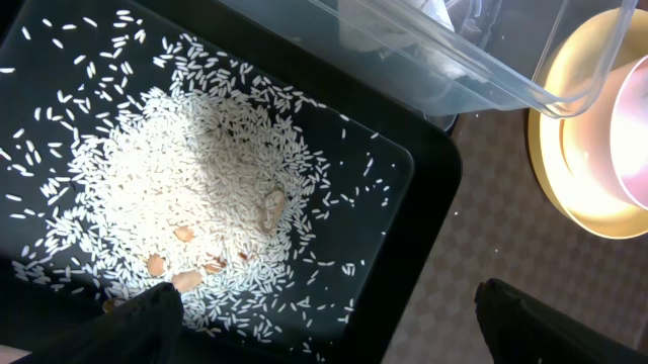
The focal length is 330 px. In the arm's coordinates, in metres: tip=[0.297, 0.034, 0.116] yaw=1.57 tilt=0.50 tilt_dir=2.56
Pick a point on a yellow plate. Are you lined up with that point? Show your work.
Yellow plate: pixel (613, 218)
Spot straight below the gripper: (271, 227)
Error right in the image ≈ 0.296 m
Error up in the image ≈ -0.004 m
Image right, in the arm's axes = (cos(yaw), sin(yaw)) = (cos(1.57), sin(1.57)) = (0.001, 1.000)
Image up, in the arm's axes = (-sin(yaw), cos(yaw)) = (-1.000, 0.001)
Move = error right · image right + error up · image up = 0.296 · (0.001, 1.000) + (-0.004) · (-1.000, 0.001) = (0.004, 0.296) m
New position = tip + move = (0.297, 0.034) + (0.004, 0.296) = (0.301, 0.330) m
Distance to move = √(0.004² + 0.296²) = 0.296 m
Lined up (within 0.02 m)? 0.296 ≥ 0.02, so no
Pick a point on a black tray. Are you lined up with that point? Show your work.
Black tray: pixel (255, 46)
Spot straight below the gripper: (271, 227)
Error right in the image ≈ -0.011 m
Error up in the image ≈ 0.108 m
Image right, in the arm's axes = (cos(yaw), sin(yaw)) = (cos(1.57), sin(1.57)) = (0.001, 1.000)
Image up, in the arm's axes = (-sin(yaw), cos(yaw)) = (-1.000, 0.001)
Move = error right · image right + error up · image up = -0.011 · (0.001, 1.000) + 0.108 · (-1.000, 0.001) = (-0.108, -0.011) m
New position = tip + move = (0.297, 0.034) + (-0.108, -0.011) = (0.189, 0.023) m
Distance to move = √((-0.108)² + (-0.011)²) = 0.109 m
Lined up (within 0.02 m)? 0.109 ≥ 0.02, so no
